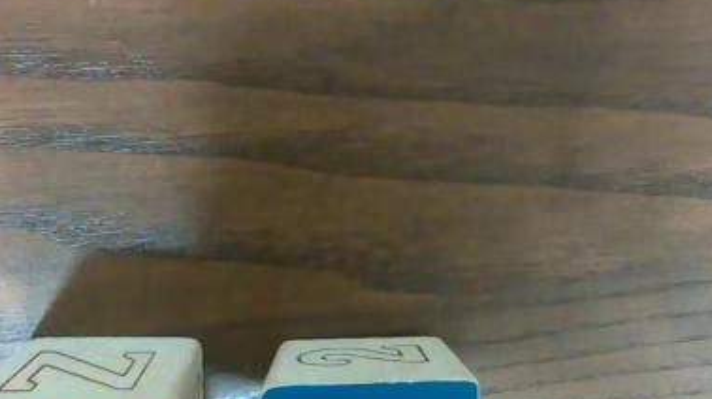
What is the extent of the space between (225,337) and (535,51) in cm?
7.4

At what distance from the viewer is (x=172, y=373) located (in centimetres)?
9.0

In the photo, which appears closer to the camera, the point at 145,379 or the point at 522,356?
the point at 145,379

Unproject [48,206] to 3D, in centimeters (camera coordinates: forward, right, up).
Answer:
(10.2, -5.1, -0.1)

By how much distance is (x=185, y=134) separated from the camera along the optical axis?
103 mm

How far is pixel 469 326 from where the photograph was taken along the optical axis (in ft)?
0.369

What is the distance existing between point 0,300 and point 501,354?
90mm

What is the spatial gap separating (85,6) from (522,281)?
0.088 metres

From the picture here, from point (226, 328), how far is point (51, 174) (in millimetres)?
39

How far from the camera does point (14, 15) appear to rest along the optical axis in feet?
0.323

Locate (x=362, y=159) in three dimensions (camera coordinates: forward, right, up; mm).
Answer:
(107, 1, 7)

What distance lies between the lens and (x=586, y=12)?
0.108m

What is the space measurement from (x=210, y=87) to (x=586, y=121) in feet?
0.216

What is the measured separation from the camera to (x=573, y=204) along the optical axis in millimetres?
112

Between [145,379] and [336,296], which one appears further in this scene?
[336,296]

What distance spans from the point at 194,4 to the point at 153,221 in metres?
0.036

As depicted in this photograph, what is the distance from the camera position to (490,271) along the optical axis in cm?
11.2

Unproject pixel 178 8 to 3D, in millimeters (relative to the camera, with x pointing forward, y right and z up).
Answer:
(101, -29, 30)

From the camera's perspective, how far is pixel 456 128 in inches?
4.24

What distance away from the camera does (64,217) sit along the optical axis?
0.103m
